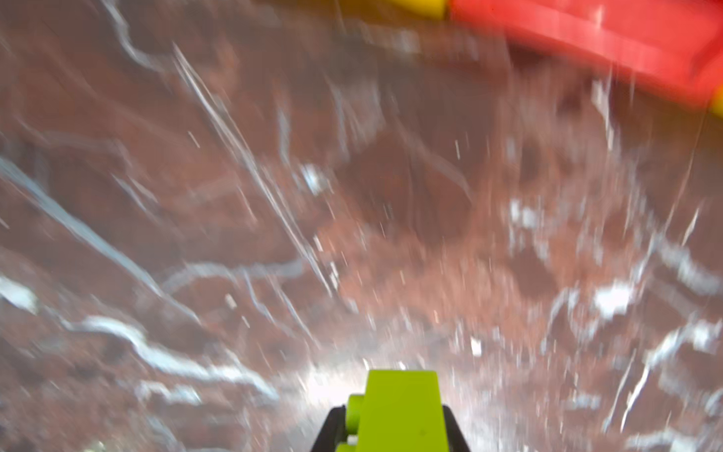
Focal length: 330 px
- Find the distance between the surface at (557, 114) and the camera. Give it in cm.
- 16.6 cm from the camera.
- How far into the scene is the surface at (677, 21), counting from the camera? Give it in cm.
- Around 12.0 cm.
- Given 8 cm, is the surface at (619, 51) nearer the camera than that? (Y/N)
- N
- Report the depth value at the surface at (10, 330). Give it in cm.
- The surface at (10, 330) sits about 20.7 cm away.
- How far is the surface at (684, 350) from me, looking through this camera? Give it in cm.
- Close to 16.6 cm.
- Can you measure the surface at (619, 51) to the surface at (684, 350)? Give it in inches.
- It's about 6.0 in.
